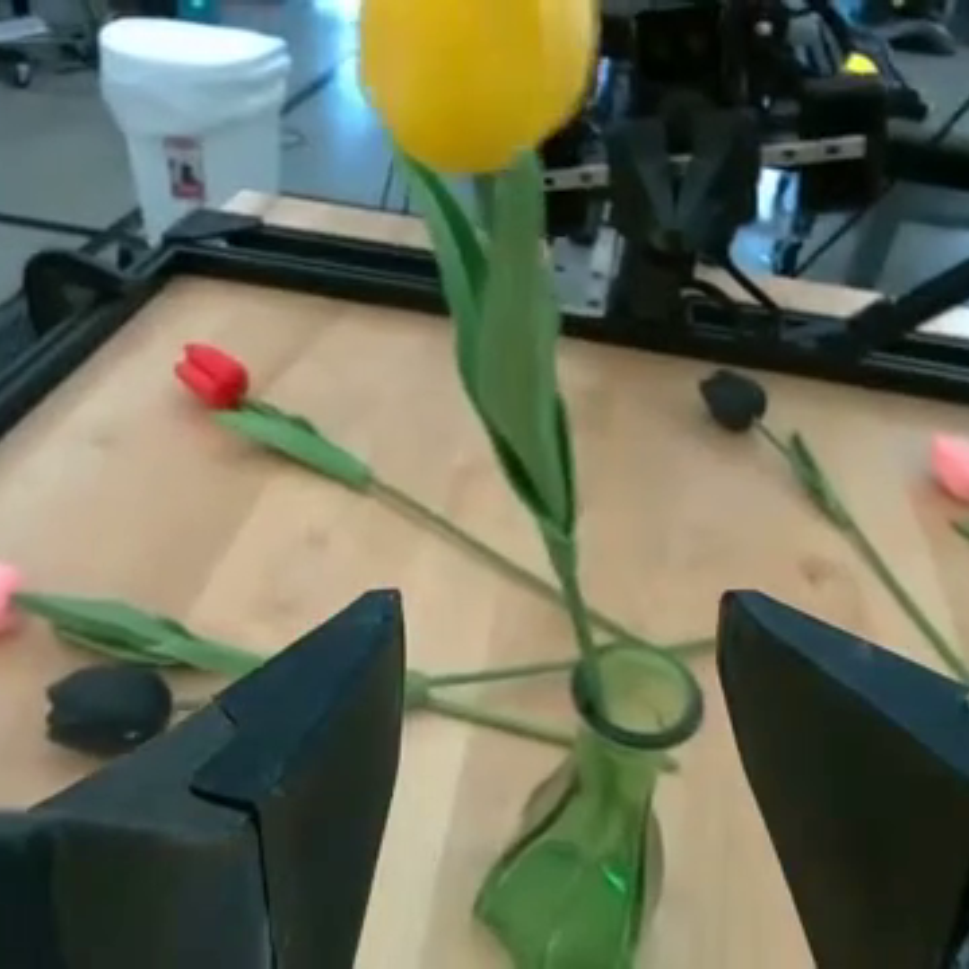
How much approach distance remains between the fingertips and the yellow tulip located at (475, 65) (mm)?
That'd be 25 millimeters.
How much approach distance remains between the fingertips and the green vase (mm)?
That'd be 126 millimeters.
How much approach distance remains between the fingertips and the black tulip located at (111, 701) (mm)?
That'd be 192 millimeters.
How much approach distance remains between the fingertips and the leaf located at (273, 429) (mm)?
That'd be 395 millimeters.
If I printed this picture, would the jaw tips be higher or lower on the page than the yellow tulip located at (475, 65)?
The jaw tips are lower in the picture.
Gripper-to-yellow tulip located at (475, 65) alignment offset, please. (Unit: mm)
Move the gripper 12 millimeters to the left and 69 millimeters up.
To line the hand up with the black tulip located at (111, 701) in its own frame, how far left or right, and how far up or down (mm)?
The in-plane displacement from the gripper axis to the black tulip located at (111, 701) amounts to 156 millimeters to the left and 136 millimeters down.
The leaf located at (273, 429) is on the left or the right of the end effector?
I'm going with left.
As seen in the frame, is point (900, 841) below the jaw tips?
Yes.
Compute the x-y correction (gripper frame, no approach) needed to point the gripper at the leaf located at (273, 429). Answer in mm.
The sideways and vertical offset from the gripper's axis to the leaf located at (273, 429) is 136 millimeters to the left and 84 millimeters down.
